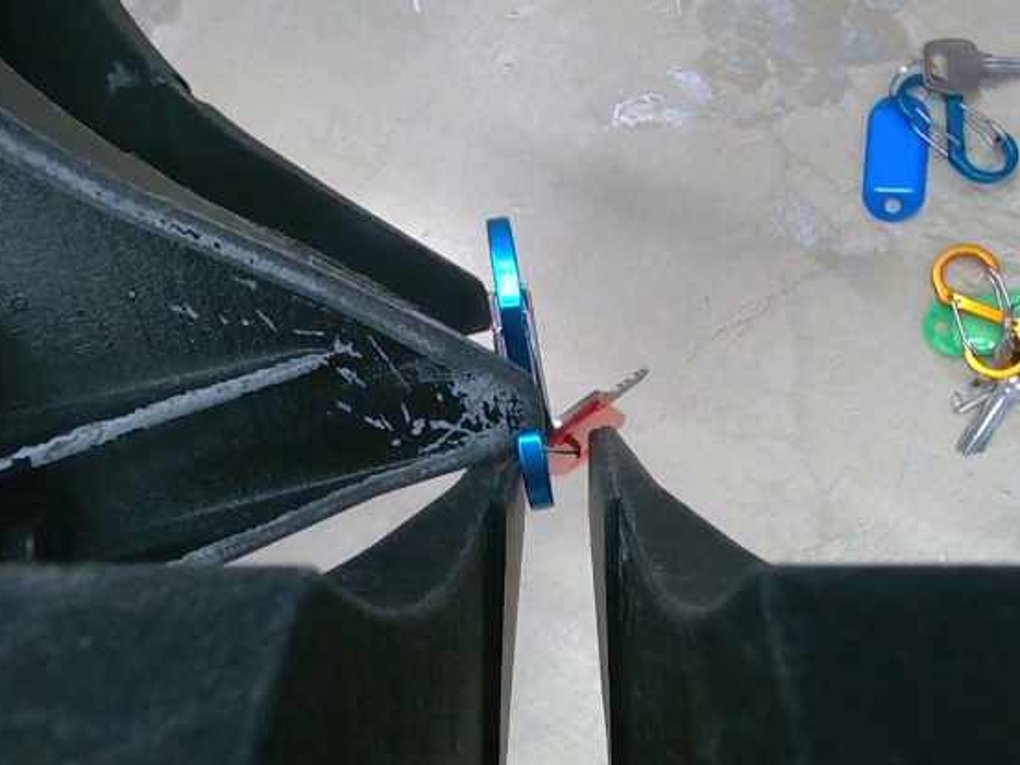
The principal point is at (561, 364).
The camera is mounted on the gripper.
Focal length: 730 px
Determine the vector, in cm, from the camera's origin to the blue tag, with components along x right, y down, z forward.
(12.6, -8.1, 27.3)
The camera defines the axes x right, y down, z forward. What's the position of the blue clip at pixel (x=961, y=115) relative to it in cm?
(14.8, -9.2, 26.5)
